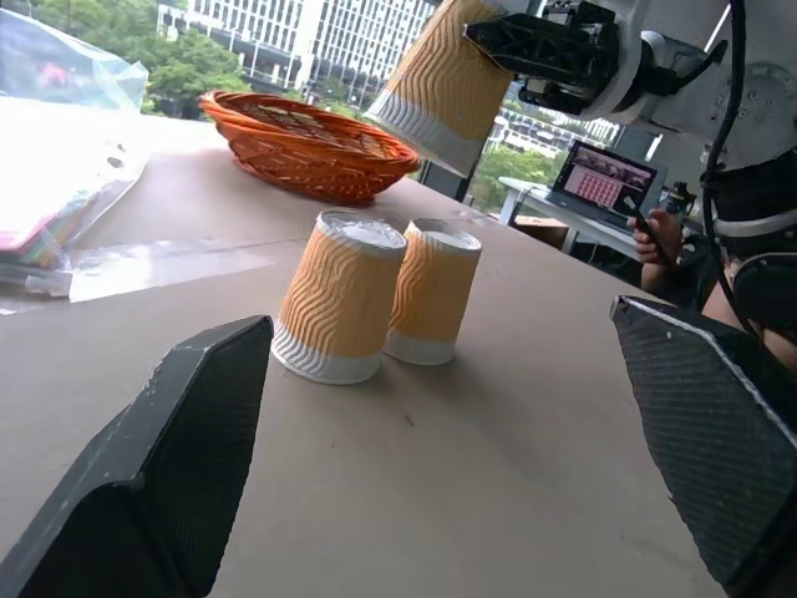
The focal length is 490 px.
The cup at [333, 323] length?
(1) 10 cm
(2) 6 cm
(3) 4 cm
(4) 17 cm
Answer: 1
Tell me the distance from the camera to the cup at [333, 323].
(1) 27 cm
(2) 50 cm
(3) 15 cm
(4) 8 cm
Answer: 1
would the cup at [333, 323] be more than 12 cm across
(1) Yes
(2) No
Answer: 2
